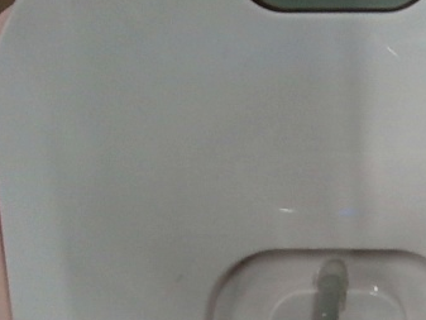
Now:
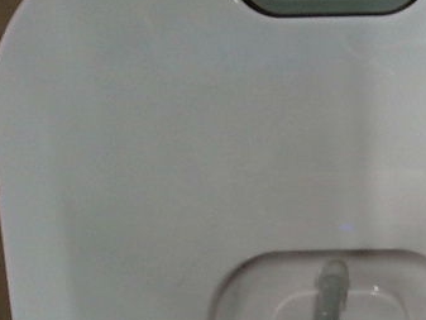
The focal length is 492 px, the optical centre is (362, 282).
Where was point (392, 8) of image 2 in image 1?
moved
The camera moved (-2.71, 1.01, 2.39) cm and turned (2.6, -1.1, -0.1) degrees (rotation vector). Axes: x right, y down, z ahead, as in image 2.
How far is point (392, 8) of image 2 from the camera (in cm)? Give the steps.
In image 1: it moved, so can't triangulate
Estimated depth ≈ 15.2 cm
